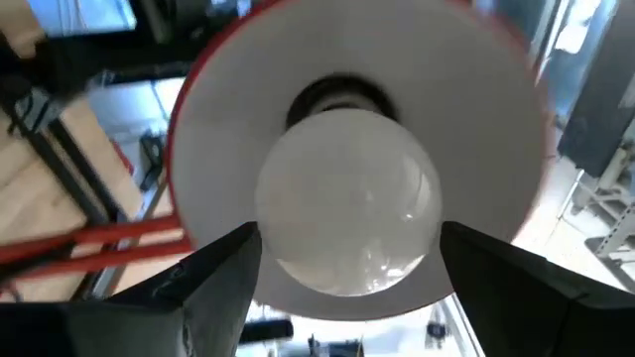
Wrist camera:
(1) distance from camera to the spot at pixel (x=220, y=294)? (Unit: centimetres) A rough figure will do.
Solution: 7 cm
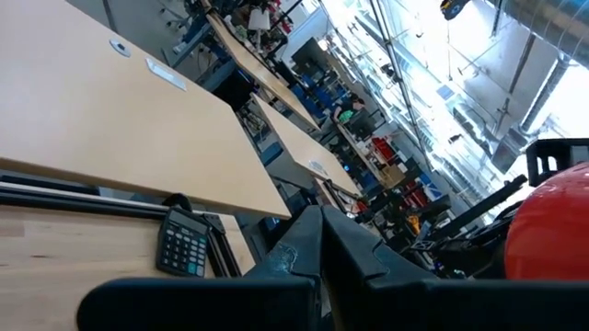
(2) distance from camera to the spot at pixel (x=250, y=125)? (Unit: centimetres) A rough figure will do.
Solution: 355 cm
